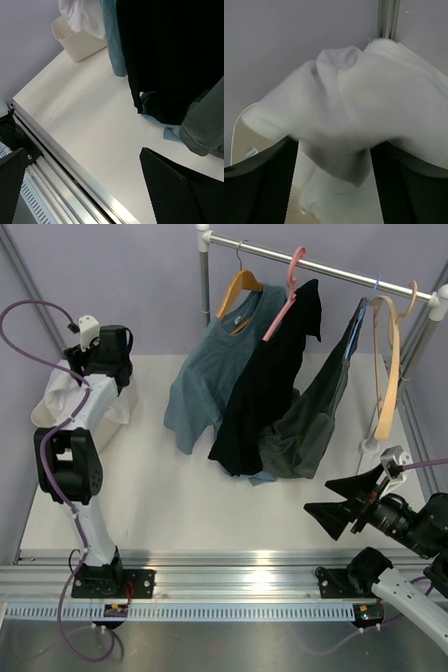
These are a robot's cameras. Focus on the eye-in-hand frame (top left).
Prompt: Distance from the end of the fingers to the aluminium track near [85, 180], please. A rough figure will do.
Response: Approximately 36 centimeters

